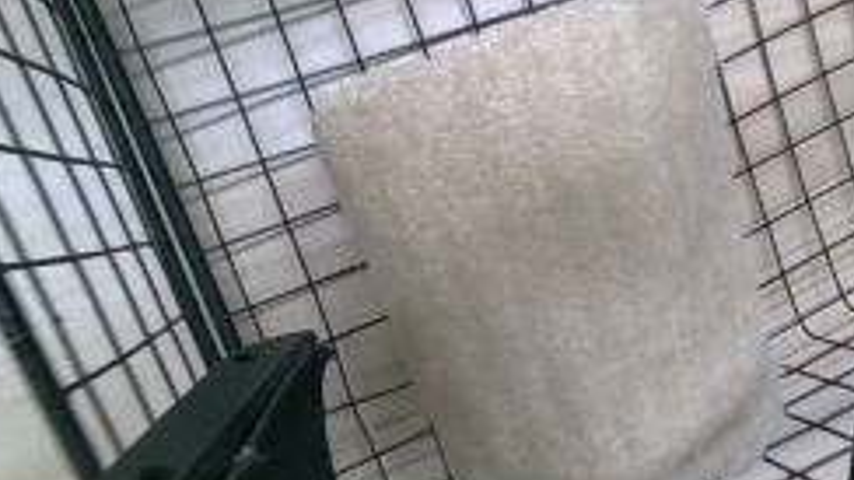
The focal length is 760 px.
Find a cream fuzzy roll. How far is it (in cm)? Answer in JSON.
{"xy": [526, 152], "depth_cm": 10.1}
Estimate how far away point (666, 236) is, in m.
0.11
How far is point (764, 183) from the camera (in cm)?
18.0
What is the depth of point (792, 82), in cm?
17.8
